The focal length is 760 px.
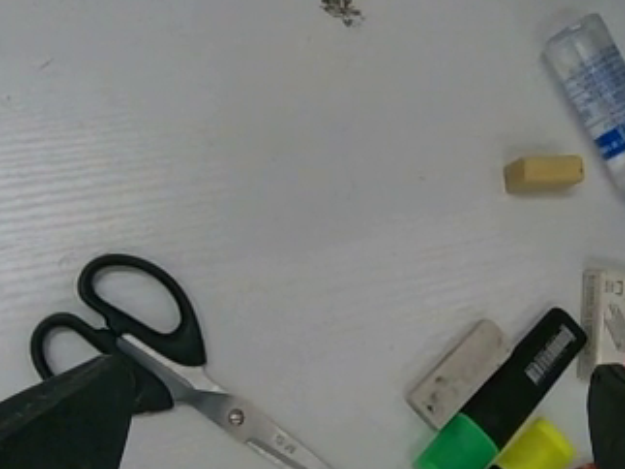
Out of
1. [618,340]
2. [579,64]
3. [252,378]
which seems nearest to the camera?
[252,378]

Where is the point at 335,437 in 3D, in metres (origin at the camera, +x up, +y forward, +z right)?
(-0.089, 0.329, 0.010)

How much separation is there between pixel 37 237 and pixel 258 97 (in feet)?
0.37

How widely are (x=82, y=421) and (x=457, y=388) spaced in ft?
0.76

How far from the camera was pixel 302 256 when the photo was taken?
0.34 metres

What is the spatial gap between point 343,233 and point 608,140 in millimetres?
143

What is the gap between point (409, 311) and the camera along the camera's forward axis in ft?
1.14

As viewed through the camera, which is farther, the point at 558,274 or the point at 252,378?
the point at 558,274

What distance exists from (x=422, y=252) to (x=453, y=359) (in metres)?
0.05

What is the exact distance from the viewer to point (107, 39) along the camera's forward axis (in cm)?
34.1

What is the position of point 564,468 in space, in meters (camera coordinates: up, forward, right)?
(-0.112, 0.348, 0.121)

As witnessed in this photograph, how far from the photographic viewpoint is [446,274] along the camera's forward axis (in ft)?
1.16

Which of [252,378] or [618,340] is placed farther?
[618,340]

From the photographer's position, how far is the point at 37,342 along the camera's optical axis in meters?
0.31

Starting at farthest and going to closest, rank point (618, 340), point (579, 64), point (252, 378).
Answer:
point (579, 64), point (618, 340), point (252, 378)

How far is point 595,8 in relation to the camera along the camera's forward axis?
39.8cm

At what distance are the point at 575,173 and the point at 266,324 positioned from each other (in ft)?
0.53

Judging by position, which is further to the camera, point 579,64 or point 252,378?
point 579,64

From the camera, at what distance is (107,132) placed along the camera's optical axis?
334mm

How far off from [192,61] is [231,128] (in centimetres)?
3.4

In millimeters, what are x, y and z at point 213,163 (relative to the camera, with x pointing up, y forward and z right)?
(30, 341, -43)

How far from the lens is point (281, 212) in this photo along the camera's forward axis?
343 mm

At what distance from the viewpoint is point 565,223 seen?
1.217 ft
